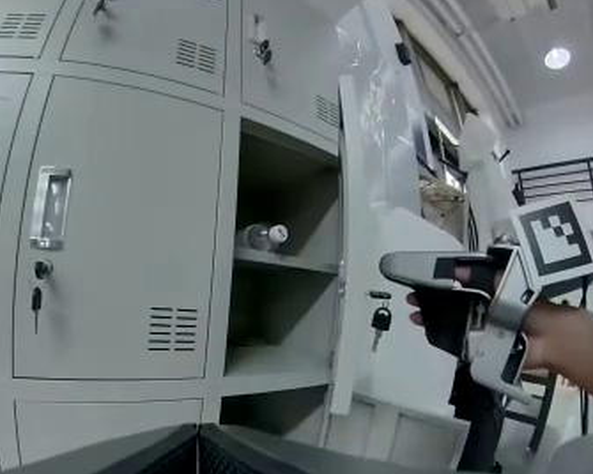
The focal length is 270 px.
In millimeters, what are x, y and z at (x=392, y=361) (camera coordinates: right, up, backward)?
(185, -215, -472)

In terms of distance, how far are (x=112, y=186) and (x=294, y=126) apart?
0.353m

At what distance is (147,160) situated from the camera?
328 mm

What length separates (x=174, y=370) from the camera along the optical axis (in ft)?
0.987

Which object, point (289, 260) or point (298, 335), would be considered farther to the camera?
point (298, 335)

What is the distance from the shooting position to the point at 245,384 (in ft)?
1.207

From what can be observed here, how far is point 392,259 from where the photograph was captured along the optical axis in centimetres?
28.7

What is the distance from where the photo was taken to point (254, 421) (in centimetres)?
67.2

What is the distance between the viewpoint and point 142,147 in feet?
1.067

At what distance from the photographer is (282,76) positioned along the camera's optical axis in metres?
0.532

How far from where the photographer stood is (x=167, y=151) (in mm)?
348

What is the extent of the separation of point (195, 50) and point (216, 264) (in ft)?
1.228

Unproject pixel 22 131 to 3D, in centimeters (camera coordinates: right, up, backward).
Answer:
(-32.4, 16.1, -22.0)

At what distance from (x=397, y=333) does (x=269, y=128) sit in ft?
1.395

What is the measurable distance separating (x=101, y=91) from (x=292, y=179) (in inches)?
19.02

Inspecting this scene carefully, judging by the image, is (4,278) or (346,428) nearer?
(4,278)

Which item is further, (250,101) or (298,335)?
(298,335)
